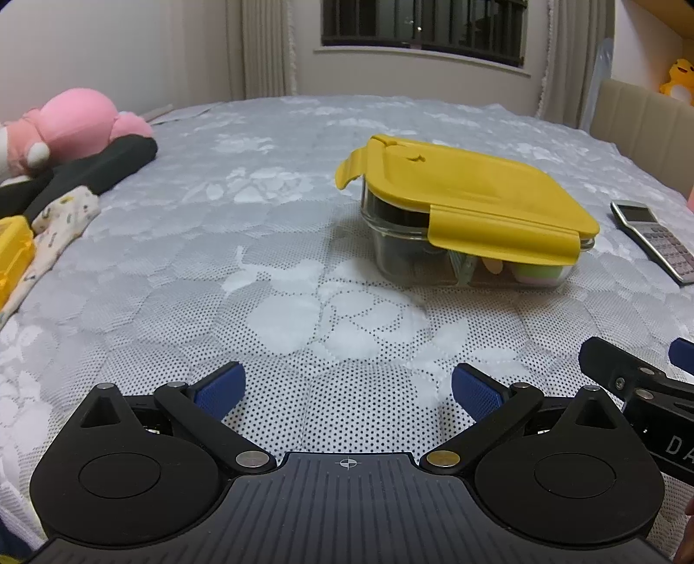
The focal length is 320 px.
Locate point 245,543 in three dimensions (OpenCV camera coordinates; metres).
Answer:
(-0.016, 0.041, 0.038)

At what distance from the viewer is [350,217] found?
31.3 centimetres

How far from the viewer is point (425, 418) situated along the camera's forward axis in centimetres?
15.3

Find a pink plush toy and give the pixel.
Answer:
(74,126)

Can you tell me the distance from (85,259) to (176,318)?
0.601 ft

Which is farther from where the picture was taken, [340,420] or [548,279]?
[548,279]

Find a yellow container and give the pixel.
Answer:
[13, 256]

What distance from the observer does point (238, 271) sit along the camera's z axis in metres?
0.247

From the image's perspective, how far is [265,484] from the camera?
5.3 centimetres

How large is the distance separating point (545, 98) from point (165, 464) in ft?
7.735

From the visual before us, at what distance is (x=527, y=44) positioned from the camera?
145.1 cm

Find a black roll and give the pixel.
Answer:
[96, 169]

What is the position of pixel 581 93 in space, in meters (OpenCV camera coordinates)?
(1.571, -1.292, 1.450)

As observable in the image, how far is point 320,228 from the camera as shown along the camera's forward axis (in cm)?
29.7

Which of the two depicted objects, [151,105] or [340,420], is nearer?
[340,420]

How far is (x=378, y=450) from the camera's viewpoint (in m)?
0.139

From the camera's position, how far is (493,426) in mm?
71

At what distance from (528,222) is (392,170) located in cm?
10.9

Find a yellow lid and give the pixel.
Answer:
[469, 195]

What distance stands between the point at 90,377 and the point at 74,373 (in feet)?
0.063

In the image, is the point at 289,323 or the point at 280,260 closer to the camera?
the point at 289,323
